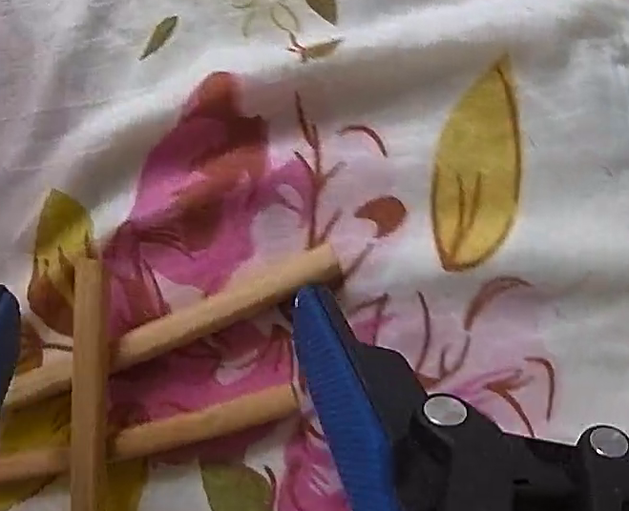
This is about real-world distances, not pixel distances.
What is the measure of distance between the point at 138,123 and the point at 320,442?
0.291 feet

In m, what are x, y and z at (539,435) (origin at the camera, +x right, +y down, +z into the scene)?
(0.058, 0.046, 0.136)

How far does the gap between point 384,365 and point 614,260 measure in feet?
0.253

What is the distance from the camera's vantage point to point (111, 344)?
0.439 ft

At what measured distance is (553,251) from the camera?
0.137 m

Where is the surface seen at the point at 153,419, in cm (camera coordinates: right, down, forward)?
(-3.7, 4.1, 13.6)

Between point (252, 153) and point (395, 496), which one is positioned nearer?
point (395, 496)

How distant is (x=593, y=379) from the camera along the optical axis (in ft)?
0.447

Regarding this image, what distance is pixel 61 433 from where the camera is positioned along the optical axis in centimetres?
13.5

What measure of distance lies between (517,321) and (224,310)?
0.070 m

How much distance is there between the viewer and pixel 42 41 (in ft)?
0.456

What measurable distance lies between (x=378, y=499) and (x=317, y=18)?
0.367 ft

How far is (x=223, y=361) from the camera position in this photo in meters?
0.136

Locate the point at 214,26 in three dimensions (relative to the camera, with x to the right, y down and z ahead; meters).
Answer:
(-0.024, -0.058, 0.140)

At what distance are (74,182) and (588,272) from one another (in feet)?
0.429

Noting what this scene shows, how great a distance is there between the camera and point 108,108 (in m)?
0.138

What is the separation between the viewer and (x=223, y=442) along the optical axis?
13.6 centimetres

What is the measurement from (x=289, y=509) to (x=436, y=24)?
0.123 meters

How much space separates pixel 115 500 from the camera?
0.134m
